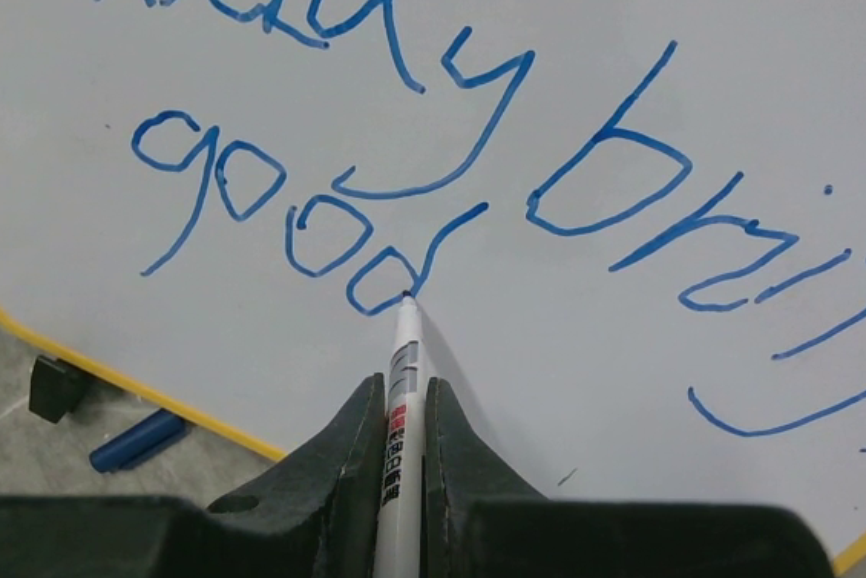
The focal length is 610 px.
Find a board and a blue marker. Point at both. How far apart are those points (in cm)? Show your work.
Board: pixel (623, 169), depth ≈ 17.0 cm
Blue marker: pixel (152, 436), depth ≈ 25.7 cm
Difference in the image plane ≈ 19.7 cm
Depth difference = 25.7 − 17.0 = 8.7 cm
Distance = √(difference in the image plane² + depth difference²) = √(19.7² + 8.7²) = 21.5 cm
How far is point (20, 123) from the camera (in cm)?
20.2
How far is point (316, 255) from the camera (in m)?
0.201
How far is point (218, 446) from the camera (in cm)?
26.8
